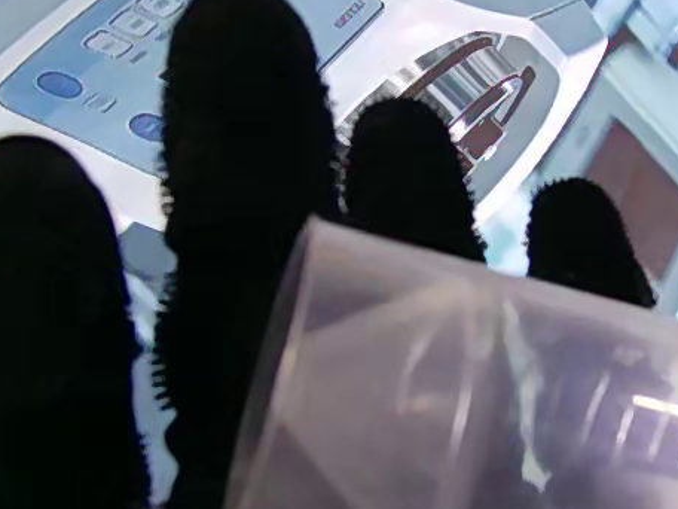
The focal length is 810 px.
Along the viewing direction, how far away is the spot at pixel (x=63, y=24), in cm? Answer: 67.3 cm
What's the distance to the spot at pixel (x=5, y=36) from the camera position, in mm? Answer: 647 mm
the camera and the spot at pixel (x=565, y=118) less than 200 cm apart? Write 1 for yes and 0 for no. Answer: 1
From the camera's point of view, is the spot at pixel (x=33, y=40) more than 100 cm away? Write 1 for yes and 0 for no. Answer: 0
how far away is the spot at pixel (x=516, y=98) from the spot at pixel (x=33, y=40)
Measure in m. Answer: 0.498 m
